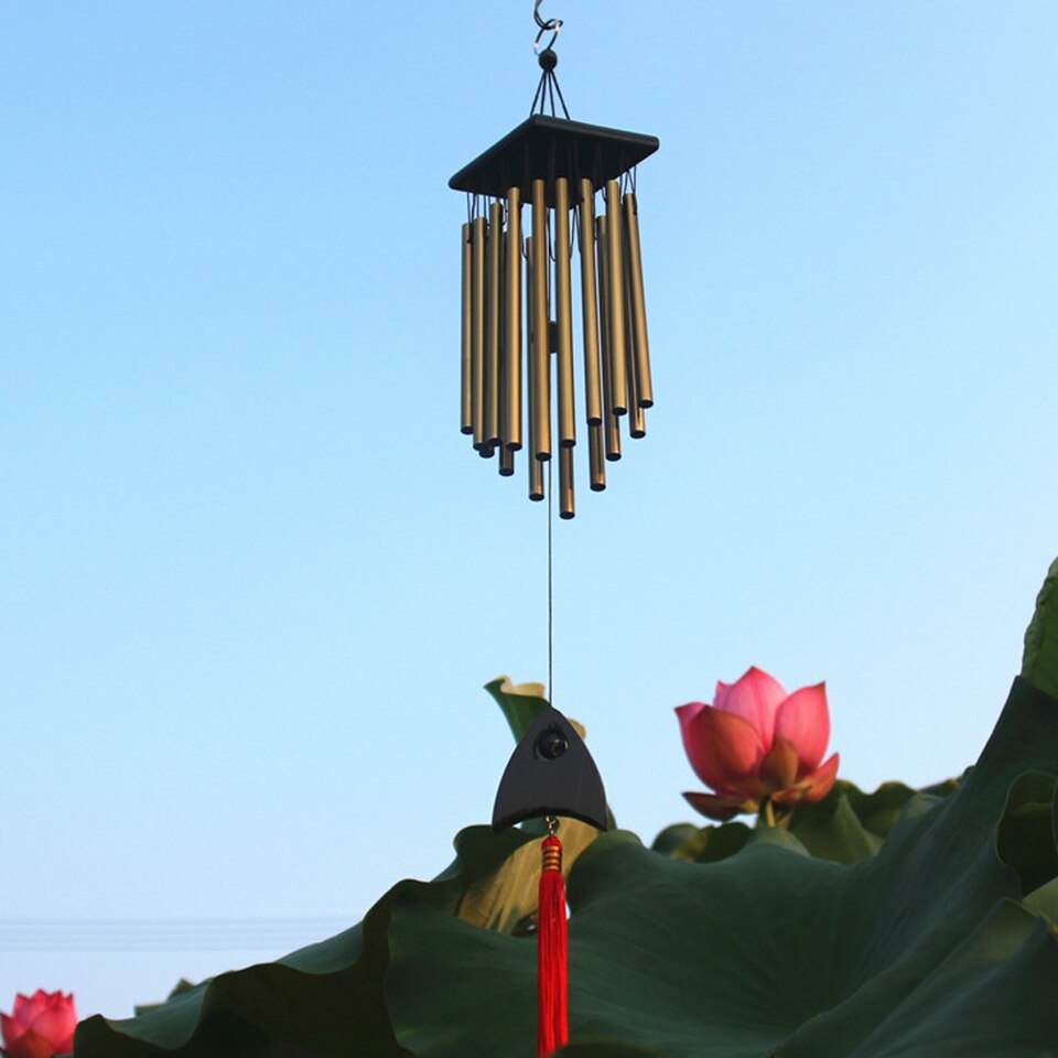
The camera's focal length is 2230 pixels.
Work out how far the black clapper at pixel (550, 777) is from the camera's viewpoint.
134.0 centimeters
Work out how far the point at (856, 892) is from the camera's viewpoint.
140.2 centimeters
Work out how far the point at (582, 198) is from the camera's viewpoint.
183.7 centimeters
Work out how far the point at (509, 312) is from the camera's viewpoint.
178.0 centimeters
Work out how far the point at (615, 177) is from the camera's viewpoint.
189.2 centimeters
